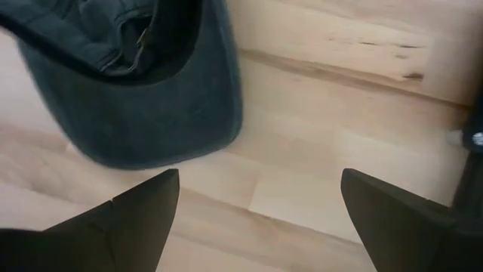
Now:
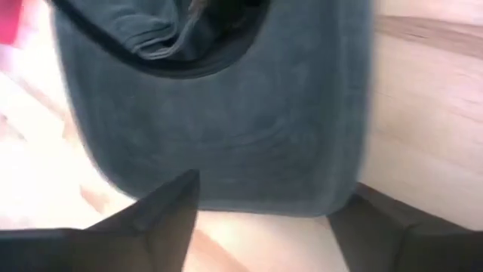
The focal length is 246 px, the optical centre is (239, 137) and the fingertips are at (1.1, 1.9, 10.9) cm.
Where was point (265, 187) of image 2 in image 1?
[198, 139]
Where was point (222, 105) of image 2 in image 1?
[165, 99]
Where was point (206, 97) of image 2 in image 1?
[153, 95]
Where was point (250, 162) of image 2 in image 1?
[188, 128]
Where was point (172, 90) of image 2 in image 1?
[127, 93]
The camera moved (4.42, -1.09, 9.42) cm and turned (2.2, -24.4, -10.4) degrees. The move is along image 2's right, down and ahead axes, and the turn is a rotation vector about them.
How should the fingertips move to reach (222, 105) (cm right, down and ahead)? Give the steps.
Match in image 1: (165, 99)
Lens distortion: small
Without the rotation = (165, 99) rotated by (-2.2, 24.4, 10.4) degrees = (279, 107)
Disparity in x = 279 − 222 = 57 px
Pixels from centre = 279 − 239 = 40 px
Depth = (focal length × move right − pixels from centre × move ahead) ÷ disparity = (246 × 4.42 − 40 × 9.42) ÷ 57 = (1087.32 − 376.8) ÷ 57 = 710.52 ÷ 57 = 12.5 cm
Right of the camera = (x − centre x) × depth ÷ focal length = (222 − 239) × 12.5 ÷ 246 = -0.9 cm
Down from the camera = (y − centre y) × depth ÷ focal length = (105 − 137) × 12.5 ÷ 246 = -1.6 cm
Offset = (right, down, depth) − fingertips = (-0.9, -1.6, 12.5) − (1.1, 1.9, 10.9) = (-2.0, -3.5, 1.6) cm
Between the fingers? no
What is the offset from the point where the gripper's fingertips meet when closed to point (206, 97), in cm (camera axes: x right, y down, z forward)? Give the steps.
Match in image 1: (153, 95)
Lens distortion: small
Without the rotation = (153, 95) rotated by (-2.2, 24.4, 10.4) degrees = (268, 102)
Disparity in x = 268 − 206 = 62 px
Pixels from centre = 268 − 239 = 29 px
Depth = (focal length × move right − pixels from centre × move ahead) ÷ disparity = (246 × 4.42 − 29 × 9.42) ÷ 62 = (1087.32 − 273.18) ÷ 62 = 814.14 ÷ 62 = 13.1 cm
Right of the camera = (x − centre x) × depth ÷ focal length = (206 − 239) × 13.1 ÷ 246 = -1.8 cm
Down from the camera = (y − centre y) × depth ÷ focal length = (97 − 137) × 13.1 ÷ 246 = -2.1 cm
Offset = (right, down, depth) − fingertips = (-1.8, -2.1, 13.1) − (1.1, 1.9, 10.9) = (-2.9, -4.0, 2.2) cm
Between the fingers? no
